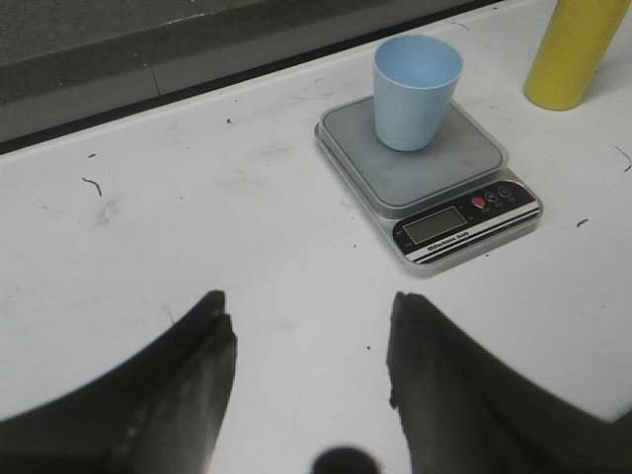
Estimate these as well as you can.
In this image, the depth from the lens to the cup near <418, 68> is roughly 44.4 cm.
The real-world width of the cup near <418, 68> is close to 6.4 cm.
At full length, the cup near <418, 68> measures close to 10.0 cm.
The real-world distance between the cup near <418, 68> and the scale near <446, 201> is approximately 12.5 cm.
